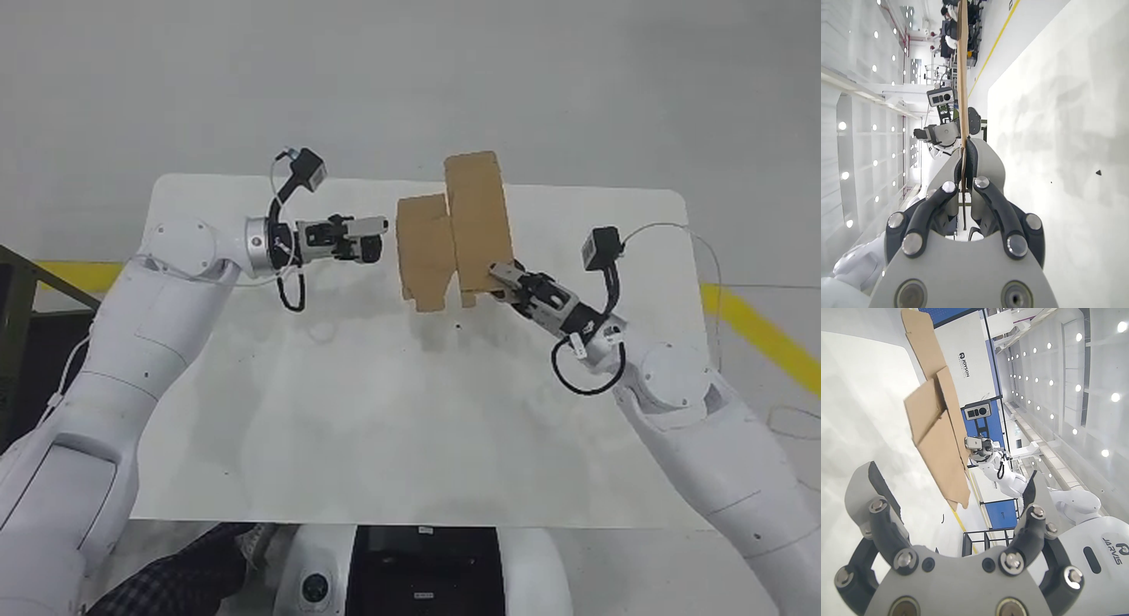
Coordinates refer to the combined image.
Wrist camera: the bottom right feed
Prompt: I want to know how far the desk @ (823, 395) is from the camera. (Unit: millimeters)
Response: Somewhere near 188mm.

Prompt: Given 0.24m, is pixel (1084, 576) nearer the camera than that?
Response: No.

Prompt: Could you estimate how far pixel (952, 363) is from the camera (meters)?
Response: Maybe 2.581m.

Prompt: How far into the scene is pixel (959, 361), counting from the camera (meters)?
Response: It's 2.563m away.

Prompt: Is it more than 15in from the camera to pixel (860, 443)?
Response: No.

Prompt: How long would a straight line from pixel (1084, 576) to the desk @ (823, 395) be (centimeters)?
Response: It comes to 67.5cm.

